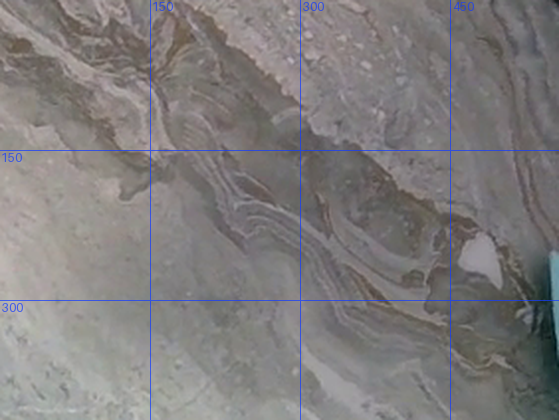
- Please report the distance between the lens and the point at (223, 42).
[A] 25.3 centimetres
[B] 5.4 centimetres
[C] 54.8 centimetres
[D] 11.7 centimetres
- A
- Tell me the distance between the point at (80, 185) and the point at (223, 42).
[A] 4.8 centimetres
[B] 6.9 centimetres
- B
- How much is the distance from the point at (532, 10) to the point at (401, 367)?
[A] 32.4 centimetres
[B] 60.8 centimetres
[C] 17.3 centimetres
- C
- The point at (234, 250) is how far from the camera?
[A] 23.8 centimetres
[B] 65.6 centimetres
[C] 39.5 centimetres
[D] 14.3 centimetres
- A
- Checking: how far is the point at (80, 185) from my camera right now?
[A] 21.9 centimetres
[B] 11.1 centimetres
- A
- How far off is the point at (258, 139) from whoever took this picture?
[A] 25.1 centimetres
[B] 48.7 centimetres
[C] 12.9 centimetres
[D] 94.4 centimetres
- A
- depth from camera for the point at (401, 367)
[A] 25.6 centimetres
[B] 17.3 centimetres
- A
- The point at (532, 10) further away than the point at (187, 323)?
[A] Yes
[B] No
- A
